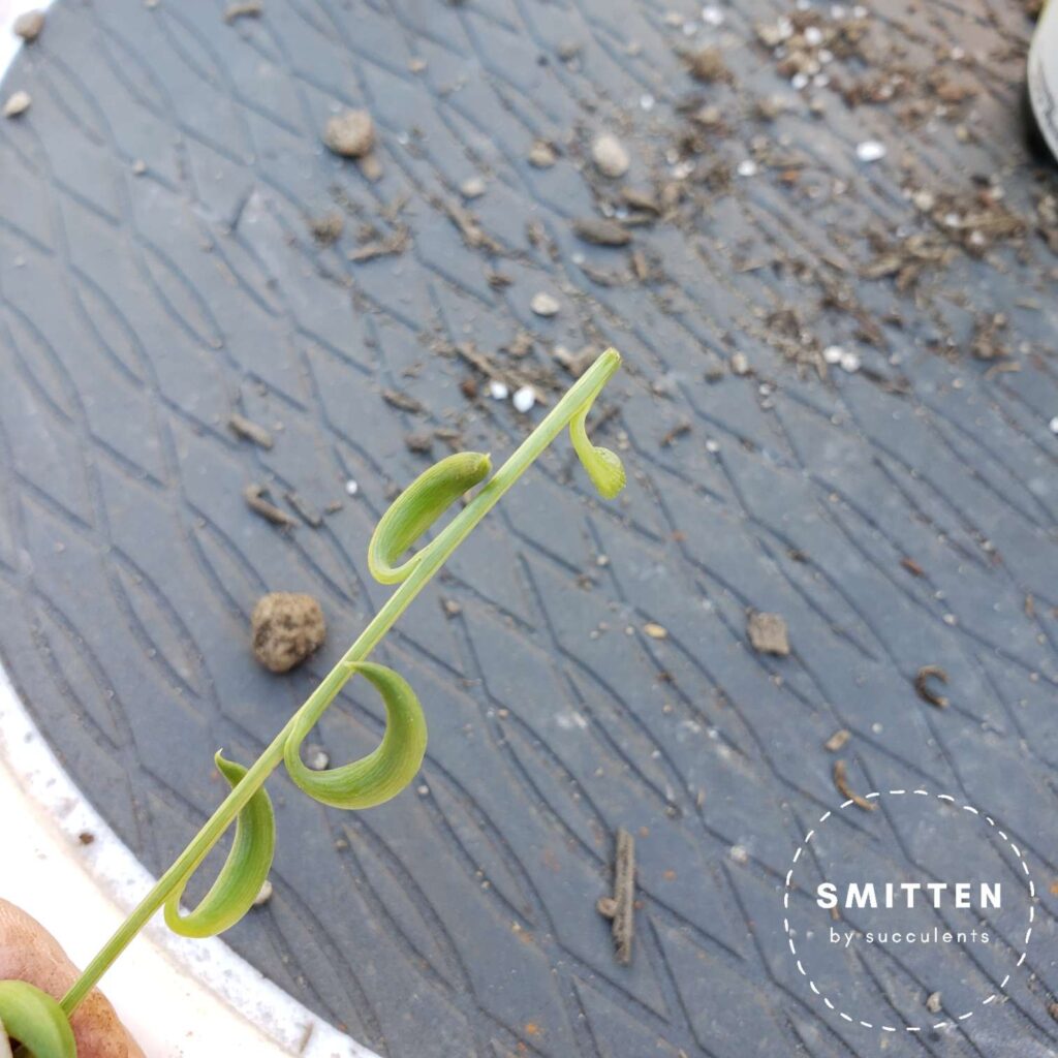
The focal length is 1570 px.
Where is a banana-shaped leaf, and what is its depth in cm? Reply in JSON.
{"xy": [235, 867], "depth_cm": 18.3}
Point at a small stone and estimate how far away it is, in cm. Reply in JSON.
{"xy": [285, 629], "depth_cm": 28.1}
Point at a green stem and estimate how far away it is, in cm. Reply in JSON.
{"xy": [353, 652], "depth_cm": 17.3}
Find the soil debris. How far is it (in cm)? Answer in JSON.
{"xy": [622, 896], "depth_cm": 27.7}
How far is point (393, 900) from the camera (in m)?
0.276
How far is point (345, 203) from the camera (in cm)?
32.3
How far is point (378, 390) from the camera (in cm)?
30.8
